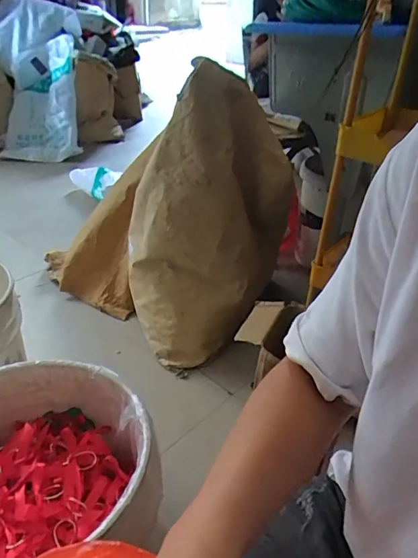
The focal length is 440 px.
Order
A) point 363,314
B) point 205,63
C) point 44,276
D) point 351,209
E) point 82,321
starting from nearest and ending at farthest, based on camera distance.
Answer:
1. point 363,314
2. point 205,63
3. point 351,209
4. point 82,321
5. point 44,276

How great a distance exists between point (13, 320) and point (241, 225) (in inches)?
21.20

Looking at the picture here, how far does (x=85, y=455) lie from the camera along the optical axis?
1.904 ft

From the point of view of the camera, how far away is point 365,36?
2.170 feet

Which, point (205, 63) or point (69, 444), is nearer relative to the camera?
point (69, 444)

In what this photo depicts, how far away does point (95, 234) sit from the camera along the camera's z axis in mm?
1311

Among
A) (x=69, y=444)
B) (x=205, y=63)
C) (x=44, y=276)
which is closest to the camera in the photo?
(x=69, y=444)

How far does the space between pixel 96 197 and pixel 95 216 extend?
60.1cm

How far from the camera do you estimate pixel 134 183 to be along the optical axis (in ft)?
4.30

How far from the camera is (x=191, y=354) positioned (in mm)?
1108

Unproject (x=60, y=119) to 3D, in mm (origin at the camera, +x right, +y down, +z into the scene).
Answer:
(-819, -878, 2442)

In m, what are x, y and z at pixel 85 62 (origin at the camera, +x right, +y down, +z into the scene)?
(-0.706, -1.234, 2.527)

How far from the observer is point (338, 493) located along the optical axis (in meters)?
0.43

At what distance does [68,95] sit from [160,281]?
1981 mm

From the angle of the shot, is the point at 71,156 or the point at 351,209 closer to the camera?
the point at 351,209

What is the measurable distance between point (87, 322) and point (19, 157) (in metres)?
1.48

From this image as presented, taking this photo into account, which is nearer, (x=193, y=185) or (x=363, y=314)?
(x=363, y=314)

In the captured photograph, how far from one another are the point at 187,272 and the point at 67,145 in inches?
68.55

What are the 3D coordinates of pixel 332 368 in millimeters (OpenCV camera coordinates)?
(93, 68, 334)

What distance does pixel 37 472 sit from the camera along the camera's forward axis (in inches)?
21.33

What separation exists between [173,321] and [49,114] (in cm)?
193.4

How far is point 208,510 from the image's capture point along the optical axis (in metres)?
0.27

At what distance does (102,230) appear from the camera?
51.21 inches
